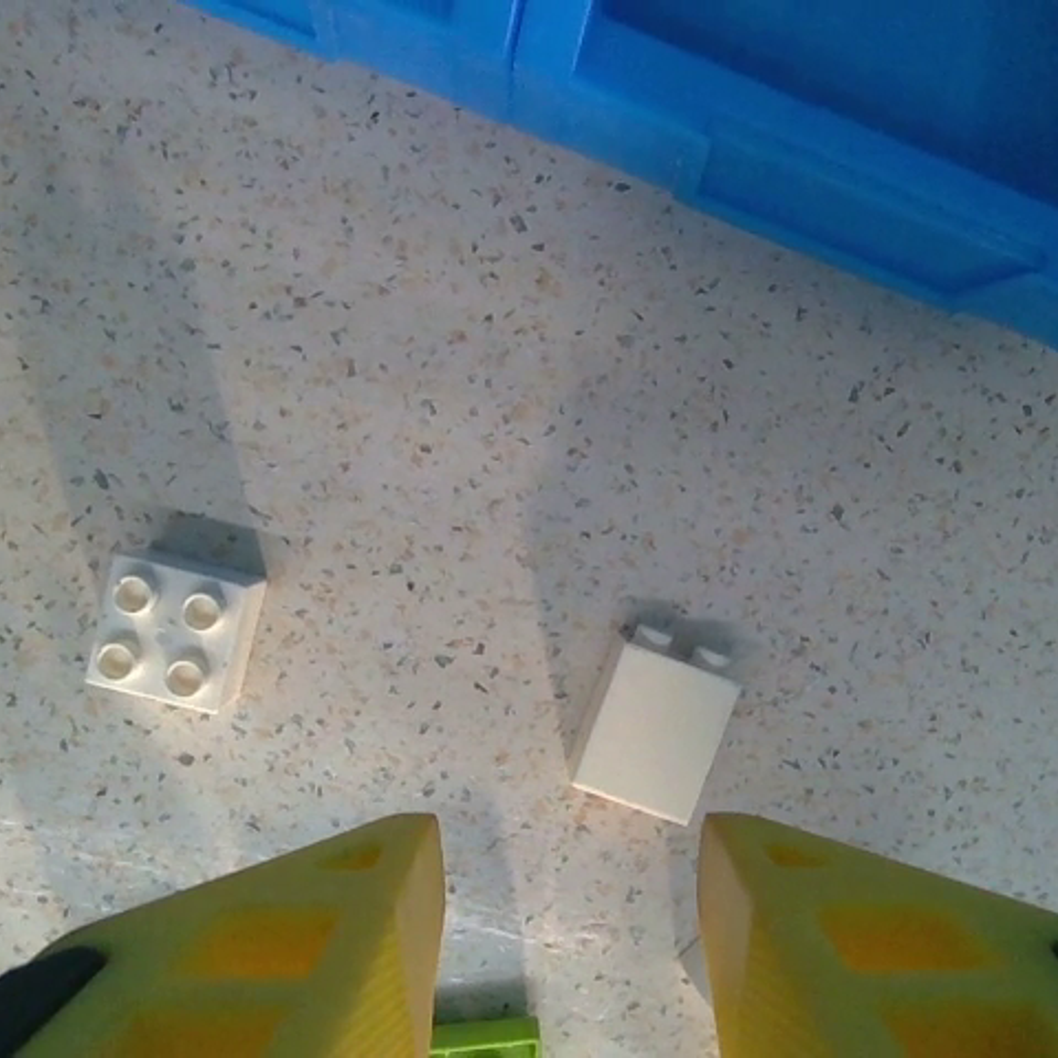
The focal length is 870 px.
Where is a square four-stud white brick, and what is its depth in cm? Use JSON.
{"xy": [177, 629], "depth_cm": 20.0}
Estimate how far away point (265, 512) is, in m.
0.219
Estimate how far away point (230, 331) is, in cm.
21.6
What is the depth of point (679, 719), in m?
0.213
